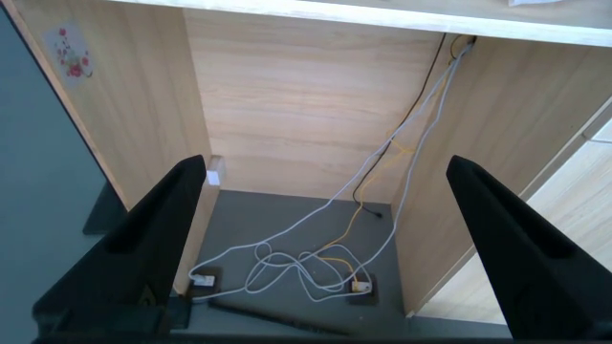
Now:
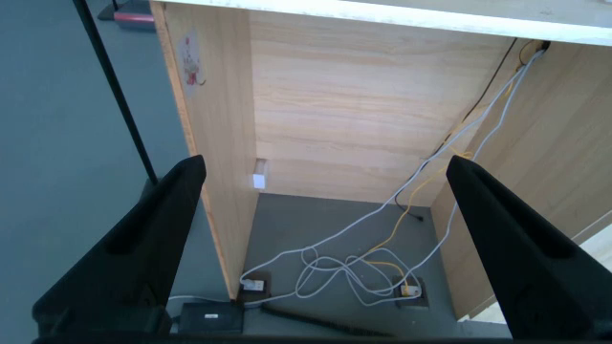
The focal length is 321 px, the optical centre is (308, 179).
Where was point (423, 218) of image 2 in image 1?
[382, 214]
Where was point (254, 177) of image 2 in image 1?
[208, 174]
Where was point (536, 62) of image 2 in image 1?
[466, 56]
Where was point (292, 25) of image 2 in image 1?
[225, 21]
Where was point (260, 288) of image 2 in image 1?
[211, 283]
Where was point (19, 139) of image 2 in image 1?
out of view
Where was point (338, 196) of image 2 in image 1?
[297, 193]
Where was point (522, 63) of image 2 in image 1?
[453, 57]
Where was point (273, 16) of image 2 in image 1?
[206, 13]
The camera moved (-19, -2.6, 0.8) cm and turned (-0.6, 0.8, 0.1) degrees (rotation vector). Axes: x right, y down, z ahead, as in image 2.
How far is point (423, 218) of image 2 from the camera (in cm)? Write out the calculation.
In image 1: (382, 214)
Lens distortion: small
Without the rotation = (382, 214) rotated by (0.6, -0.8, -0.1) degrees = (377, 210)
Shift in x = 377 - 423 = -46 px
Pixels from centre = 377 - 308 = 69 px
Depth = (focal length * move right - pixels from centre * move ahead) / shift = (321 * (-19) - 69 * 0.8) / (-46) = (-6099 - 55.2) / (-46) = -6154.2 / (-46) = 133.8 cm
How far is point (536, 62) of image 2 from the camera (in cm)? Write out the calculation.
In image 1: (466, 56)
Lens distortion: small
Without the rotation = (466, 56) rotated by (0.6, -0.8, -0.1) degrees = (461, 53)
Shift in x = 461 - 536 = -75 px
Pixels from centre = 461 - 308 = 153 px
Depth = (focal length * move right - pixels from centre * move ahead) / shift = (321 * (-19) - 153 * 0.8) / (-75) = (-6099 - 122.4) / (-75) = -6221.4 / (-75) = 83.0 cm
